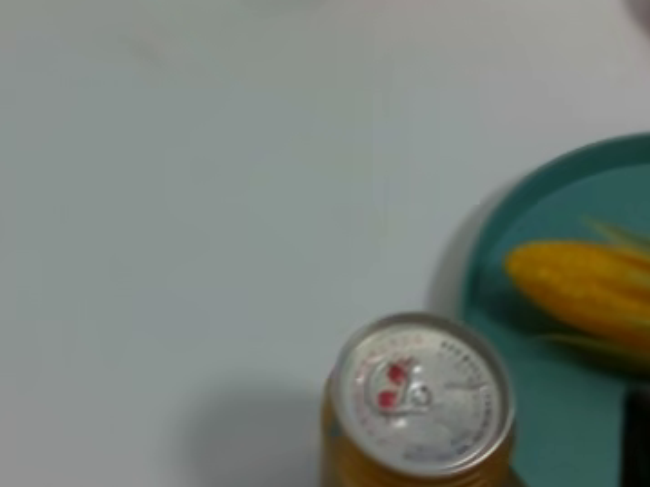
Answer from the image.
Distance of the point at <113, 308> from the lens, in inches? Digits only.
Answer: 19.1
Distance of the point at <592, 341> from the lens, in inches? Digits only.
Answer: 18.5
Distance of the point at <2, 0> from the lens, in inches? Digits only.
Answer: 23.9
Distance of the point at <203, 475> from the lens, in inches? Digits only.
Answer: 17.3
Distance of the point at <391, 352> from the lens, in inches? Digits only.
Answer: 15.1
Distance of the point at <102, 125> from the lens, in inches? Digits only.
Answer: 21.6
